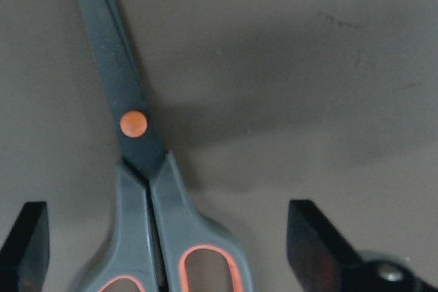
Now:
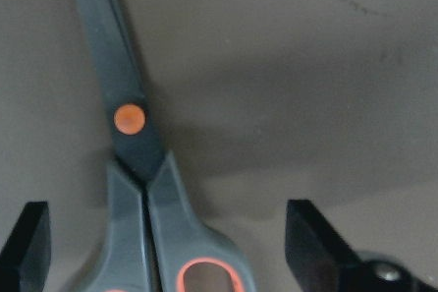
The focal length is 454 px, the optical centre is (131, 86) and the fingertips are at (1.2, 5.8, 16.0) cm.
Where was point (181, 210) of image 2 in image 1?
[181, 203]
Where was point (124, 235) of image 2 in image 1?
[131, 226]
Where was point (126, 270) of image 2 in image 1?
[133, 258]
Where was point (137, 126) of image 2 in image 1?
[141, 130]
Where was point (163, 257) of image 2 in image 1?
[166, 245]
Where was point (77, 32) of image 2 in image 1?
[84, 47]
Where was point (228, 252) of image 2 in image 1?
[224, 239]
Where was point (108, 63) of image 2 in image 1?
[113, 75]
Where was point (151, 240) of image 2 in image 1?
[155, 229]
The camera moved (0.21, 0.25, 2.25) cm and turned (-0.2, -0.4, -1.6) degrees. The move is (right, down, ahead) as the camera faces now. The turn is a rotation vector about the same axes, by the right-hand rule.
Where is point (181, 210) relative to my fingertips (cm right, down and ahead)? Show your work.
Same point in image 1: (181, 203)
Lens distortion: small
Corrected for the turn = (181, 203) rotated by (0.2, 0.4, 1.6) degrees = (181, 203)
Disparity in y = 203 - 210 = -7 px, too small to triangulate
Depth by eye ≈ 16.0 cm
Right of the camera = (x - centre x) × depth / focal length = (181 - 131) × 16.0 / 454 = 1.8 cm
Down from the camera = (y - centre y) × depth / focal length = (210 - 86) × 16.0 / 454 = 4.4 cm
Offset = (right, down, depth) - fingertips = (1.8, 4.4, 16.0) - (1.2, 5.8, 16.0) = (0.6, -1.4, 0.0) cm
If I closed now, would that point be between the fingertips? maybe
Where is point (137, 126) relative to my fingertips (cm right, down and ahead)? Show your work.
Same point in image 1: (141, 130)
Lens distortion: small
Corrected for the turn = (141, 130) rotated by (0.2, 0.4, 1.6) degrees = (143, 129)
Disparity in x = 143 - 137 = 6 px, too small to triangulate
Depth by eye ≈ 16.0 cm
Right of the camera = (x - centre x) × depth / focal length = (137 - 131) × 16.0 / 454 = 0.2 cm
Down from the camera = (y - centre y) × depth / focal length = (126 - 86) × 16.0 / 454 = 1.4 cm
Offset = (right, down, depth) - fingertips = (0.2, 1.4, 16.0) - (1.2, 5.8, 16.0) = (-1.0, -4.4, 0.0) cm
If I closed now, would that point be between the fingertips? no
